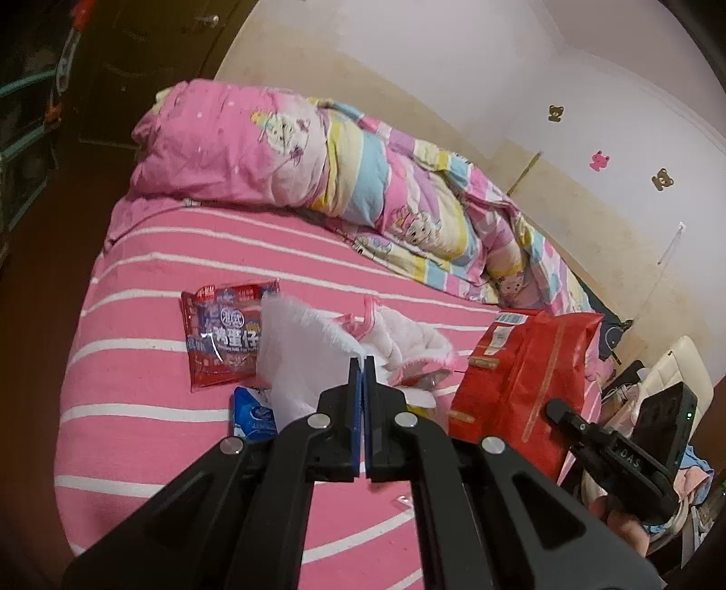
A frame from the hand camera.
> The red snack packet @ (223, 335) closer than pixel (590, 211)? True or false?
True.
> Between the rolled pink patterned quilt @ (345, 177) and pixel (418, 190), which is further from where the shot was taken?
pixel (418, 190)
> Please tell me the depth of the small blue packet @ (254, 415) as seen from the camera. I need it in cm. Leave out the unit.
19.0
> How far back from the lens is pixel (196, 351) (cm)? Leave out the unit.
21.4
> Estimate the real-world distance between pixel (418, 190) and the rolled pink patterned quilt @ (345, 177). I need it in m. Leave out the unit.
0.186
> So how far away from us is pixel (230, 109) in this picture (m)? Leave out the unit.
0.365
